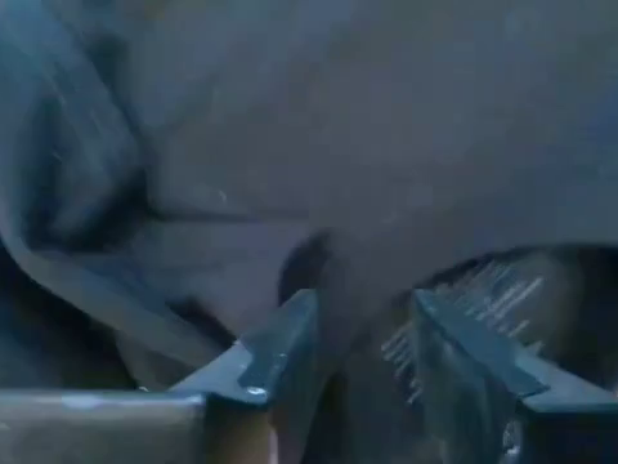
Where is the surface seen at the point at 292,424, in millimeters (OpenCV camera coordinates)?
(-3, 35, 75)

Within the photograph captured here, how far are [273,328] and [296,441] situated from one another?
2.3 centimetres

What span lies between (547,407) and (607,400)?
0.034 ft

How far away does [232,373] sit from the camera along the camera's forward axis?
0.063 m

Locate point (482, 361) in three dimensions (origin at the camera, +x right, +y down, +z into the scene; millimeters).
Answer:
(28, 21, 66)

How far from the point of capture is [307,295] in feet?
0.319

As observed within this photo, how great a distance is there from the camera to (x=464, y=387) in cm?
7.2

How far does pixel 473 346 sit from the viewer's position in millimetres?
72

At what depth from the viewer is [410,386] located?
125 mm

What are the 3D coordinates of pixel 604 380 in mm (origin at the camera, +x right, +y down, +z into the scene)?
(87, 44, 120)

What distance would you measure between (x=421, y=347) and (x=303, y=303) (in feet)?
0.092

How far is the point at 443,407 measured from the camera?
0.081 metres

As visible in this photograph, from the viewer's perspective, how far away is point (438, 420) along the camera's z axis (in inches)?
3.31

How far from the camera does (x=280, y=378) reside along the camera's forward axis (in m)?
0.063

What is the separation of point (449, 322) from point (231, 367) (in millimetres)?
44

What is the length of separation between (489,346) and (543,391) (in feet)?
0.047

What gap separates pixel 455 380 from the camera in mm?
75
